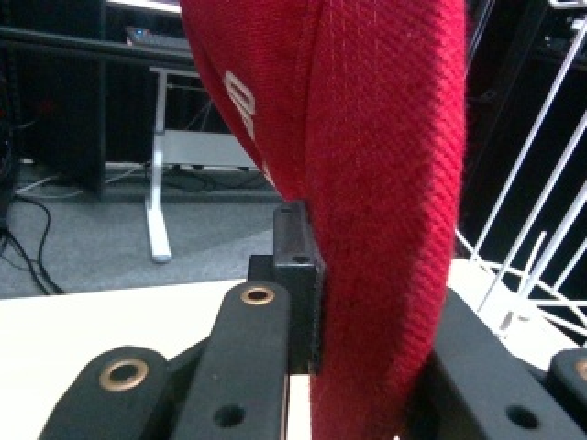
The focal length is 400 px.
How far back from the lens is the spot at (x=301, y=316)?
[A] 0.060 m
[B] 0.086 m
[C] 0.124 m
B
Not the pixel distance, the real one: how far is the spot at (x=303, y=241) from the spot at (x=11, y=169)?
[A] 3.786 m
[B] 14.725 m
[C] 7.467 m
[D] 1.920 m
D
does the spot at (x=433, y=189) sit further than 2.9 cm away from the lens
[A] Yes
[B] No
A
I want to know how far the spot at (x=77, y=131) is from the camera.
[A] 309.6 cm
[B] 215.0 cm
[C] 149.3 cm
C
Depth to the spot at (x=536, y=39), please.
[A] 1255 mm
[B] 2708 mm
A
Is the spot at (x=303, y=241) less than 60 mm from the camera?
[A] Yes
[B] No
B
